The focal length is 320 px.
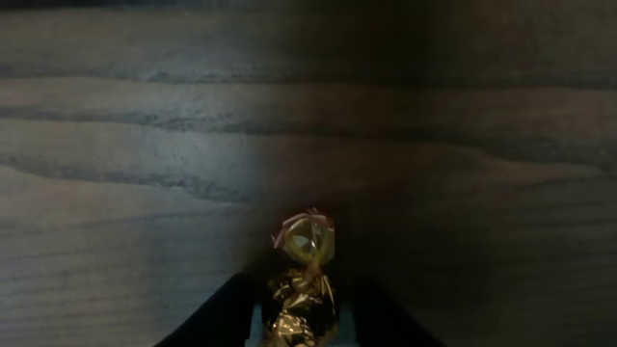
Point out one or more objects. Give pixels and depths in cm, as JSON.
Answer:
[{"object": "gold-foil candy", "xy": [302, 276], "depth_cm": 8.8}, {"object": "wood-grain desk", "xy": [117, 145], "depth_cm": 9.5}]

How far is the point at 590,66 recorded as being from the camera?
0.289 ft

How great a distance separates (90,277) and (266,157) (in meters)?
0.072

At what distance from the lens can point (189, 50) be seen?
89mm

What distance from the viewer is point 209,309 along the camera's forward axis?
72 mm

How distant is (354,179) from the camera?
0.313ft

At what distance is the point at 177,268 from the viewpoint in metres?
0.103

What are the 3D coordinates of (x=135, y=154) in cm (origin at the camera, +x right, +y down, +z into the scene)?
(-5.2, -0.7, 9.5)

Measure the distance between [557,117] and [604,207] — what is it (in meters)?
0.033

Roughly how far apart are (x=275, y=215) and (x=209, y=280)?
0.032m

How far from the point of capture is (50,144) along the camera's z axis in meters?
0.095

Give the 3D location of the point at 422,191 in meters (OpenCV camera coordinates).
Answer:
(0.035, 0.004, 0.096)

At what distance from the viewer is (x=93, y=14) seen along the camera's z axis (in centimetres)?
8.7

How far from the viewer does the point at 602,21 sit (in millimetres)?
86

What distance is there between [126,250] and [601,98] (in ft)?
0.493
